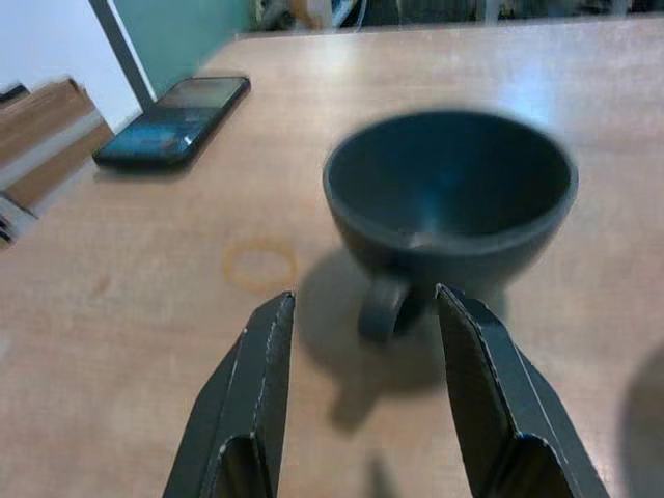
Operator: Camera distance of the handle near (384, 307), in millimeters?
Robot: 138mm.
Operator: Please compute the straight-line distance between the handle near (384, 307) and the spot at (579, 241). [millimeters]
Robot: 137mm.
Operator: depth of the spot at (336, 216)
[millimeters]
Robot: 159mm.
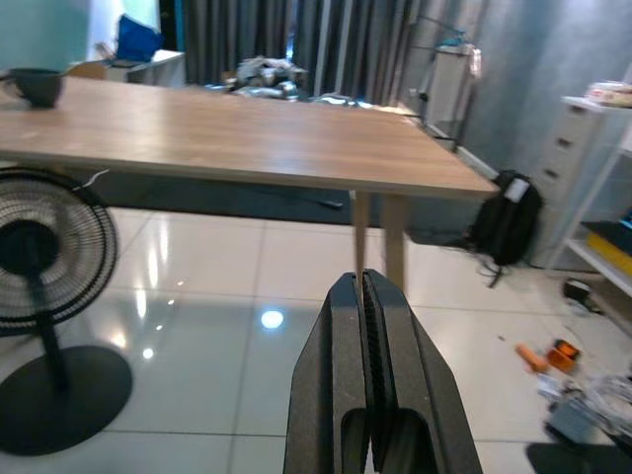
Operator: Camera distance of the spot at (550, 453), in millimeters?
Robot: 989mm.
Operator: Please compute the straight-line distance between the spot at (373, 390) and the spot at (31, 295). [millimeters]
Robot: 960mm.
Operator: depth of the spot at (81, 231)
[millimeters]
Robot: 845mm.
